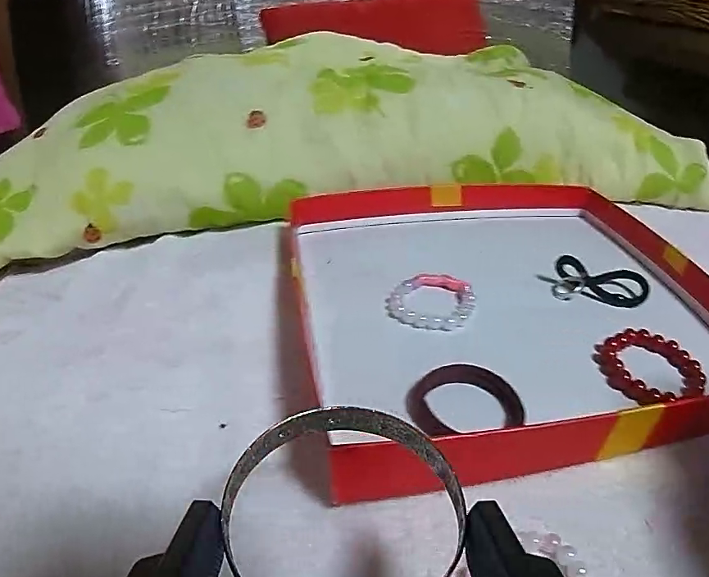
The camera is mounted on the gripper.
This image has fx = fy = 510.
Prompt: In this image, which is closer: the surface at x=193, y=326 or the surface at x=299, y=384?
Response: the surface at x=299, y=384

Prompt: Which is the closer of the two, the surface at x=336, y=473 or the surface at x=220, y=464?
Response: the surface at x=336, y=473

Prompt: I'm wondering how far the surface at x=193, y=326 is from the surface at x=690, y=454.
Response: approx. 28.3 centimeters

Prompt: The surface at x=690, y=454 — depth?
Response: approx. 18.9 centimeters

